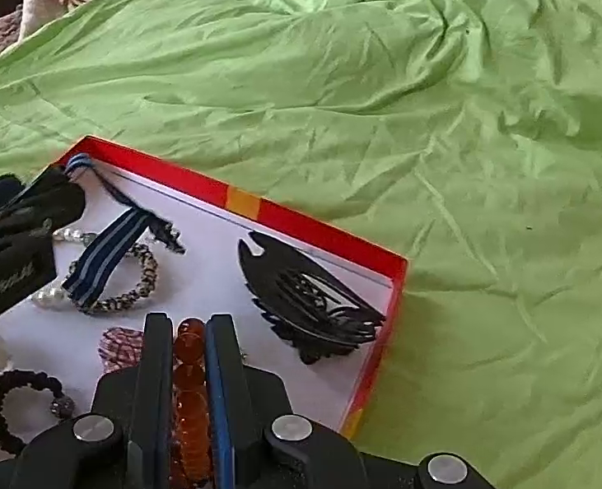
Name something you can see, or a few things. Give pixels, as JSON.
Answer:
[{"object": "glossy amber-orange round-bead string", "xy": [191, 388]}]

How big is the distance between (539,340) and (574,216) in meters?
0.137

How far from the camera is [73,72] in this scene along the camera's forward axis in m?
0.462

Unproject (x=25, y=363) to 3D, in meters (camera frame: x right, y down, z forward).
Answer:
(-0.161, 0.076, 0.267)

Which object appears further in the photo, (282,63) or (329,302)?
(282,63)

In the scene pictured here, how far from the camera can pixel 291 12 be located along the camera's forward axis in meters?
0.539

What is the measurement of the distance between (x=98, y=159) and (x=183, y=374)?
31.0cm

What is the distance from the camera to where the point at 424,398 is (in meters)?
0.298

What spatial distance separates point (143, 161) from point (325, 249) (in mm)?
151

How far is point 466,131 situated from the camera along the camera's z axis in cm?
47.6

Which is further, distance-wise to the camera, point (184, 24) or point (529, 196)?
point (184, 24)

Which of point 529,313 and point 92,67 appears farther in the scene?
point 92,67

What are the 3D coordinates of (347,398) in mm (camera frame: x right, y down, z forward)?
(30, 91, 293)

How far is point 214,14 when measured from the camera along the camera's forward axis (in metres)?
0.506

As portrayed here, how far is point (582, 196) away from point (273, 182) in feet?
0.937

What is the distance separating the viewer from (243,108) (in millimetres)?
457

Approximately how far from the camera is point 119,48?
1.609 feet

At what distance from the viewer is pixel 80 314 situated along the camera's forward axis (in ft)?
0.969
